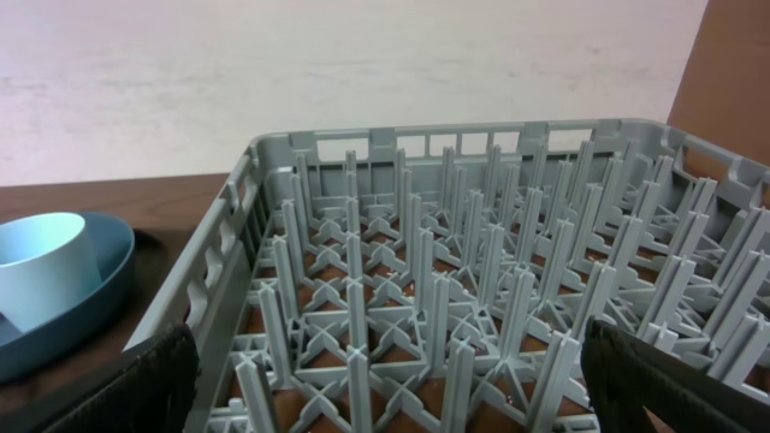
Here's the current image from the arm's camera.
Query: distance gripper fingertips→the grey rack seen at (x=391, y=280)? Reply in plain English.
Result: Distance from the claw tips to the grey rack is estimated at 253 mm.
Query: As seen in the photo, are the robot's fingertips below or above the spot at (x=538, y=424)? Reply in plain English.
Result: The robot's fingertips appear above the spot at (x=538, y=424) in the photo.
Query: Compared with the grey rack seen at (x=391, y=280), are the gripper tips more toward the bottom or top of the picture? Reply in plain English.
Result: The gripper tips are closer to the bottom edge than the grey rack seen at (x=391, y=280).
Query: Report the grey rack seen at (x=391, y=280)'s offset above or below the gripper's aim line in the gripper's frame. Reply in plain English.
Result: The TCP, moving up or down in the gripper's frame to center on the grey rack seen at (x=391, y=280), needs to go 126 mm down.
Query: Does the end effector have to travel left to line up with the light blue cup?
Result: Yes.
